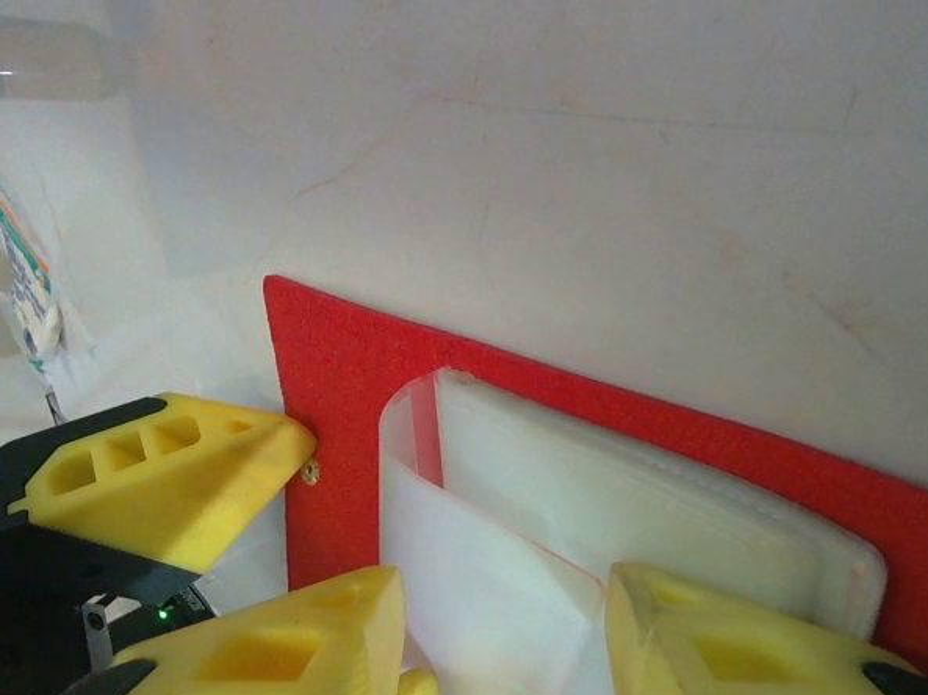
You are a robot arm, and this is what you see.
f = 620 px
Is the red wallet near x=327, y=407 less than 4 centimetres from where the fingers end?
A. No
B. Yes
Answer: A.
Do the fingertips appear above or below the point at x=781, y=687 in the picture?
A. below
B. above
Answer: B.
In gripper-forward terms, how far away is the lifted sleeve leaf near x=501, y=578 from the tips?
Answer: 1.7 centimetres.
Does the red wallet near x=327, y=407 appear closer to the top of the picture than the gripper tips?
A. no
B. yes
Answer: B.
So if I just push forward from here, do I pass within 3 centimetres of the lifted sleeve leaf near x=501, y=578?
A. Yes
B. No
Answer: A.
